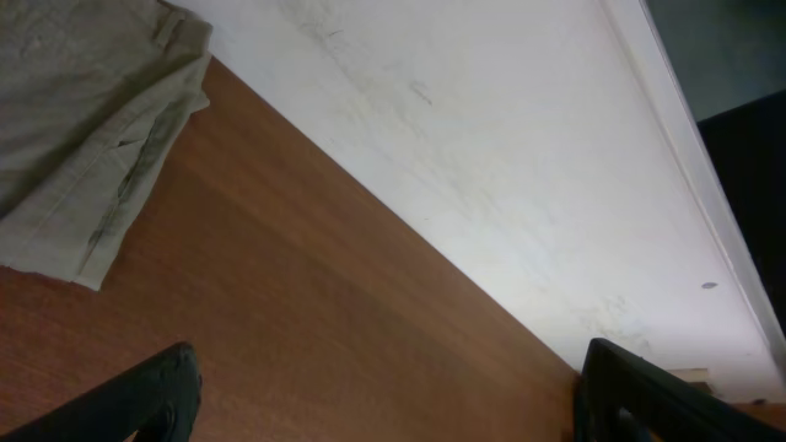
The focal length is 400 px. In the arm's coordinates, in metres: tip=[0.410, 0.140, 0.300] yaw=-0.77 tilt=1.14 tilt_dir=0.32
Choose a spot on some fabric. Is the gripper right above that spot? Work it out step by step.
Fabric: pixel (105, 59)
Spot straight below the gripper: (86, 404)
Gap right in the image ≈ -0.078 m (measured parallel to the ground, though from here the point appears right of the landing spot)
Gap up in the image ≈ 0.271 m
Image right, in the arm's axes = (cos(yaw), sin(yaw)) = (cos(-0.77), sin(-0.77)) = (0.718, -0.696)
Image up, in the arm's axes = (-sin(yaw), cos(yaw)) = (0.696, 0.718)
Move = gap right × image right + gap up × image up = -0.078 × (0.718, -0.696) + 0.271 × (0.696, 0.718) = (0.133, 0.249) m
Goal = tip + move = (0.410, 0.140) + (0.133, 0.249) = (0.543, 0.389) m
Length of the move = √(0.133² + 0.249²) = 0.282 m
Lined up (within 0.02 m)? 0.282 ≥ 0.02, so no
